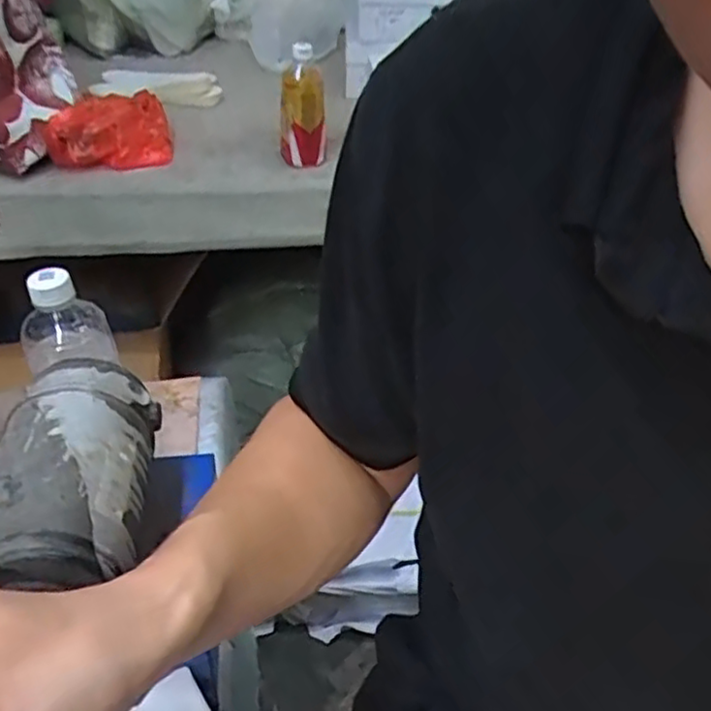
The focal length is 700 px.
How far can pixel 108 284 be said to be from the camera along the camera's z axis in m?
1.189

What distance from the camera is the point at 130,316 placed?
126.9 cm

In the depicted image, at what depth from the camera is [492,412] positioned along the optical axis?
28.4 cm

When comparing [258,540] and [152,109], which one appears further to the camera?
[152,109]

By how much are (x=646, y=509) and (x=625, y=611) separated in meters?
0.047

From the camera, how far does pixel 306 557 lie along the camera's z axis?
1.211 feet

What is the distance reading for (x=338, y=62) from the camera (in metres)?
1.398

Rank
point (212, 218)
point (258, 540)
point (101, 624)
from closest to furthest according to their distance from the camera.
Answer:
point (101, 624), point (258, 540), point (212, 218)

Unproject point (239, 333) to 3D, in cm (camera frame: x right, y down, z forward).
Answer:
(-24.5, -4.6, 147.7)

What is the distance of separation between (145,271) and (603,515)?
1035mm

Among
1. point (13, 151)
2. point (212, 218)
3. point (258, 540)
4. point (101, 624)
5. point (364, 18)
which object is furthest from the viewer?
point (364, 18)

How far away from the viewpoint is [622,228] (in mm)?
204

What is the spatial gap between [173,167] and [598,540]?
997 mm

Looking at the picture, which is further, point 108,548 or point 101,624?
point 108,548

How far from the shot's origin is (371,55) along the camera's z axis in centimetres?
130.2

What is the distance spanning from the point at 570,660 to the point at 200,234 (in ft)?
3.091

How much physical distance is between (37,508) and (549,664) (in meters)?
0.258

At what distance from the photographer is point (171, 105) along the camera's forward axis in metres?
1.189

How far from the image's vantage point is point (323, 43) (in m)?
1.628

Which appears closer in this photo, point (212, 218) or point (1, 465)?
point (1, 465)

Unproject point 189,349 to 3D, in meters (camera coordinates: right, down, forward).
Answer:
(-0.335, -0.013, 1.404)

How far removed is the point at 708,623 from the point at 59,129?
1.020m

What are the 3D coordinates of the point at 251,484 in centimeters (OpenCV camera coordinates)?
(-5.5, 6.8, 36.8)
